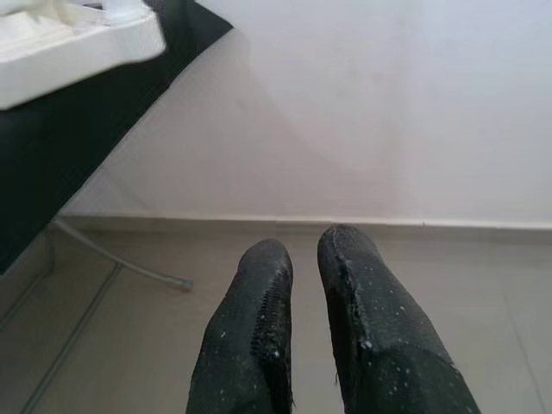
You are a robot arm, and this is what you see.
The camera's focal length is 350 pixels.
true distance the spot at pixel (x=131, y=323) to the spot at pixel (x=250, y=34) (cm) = 77
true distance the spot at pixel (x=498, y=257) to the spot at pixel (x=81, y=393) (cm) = 105
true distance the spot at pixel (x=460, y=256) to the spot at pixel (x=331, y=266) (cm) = 90
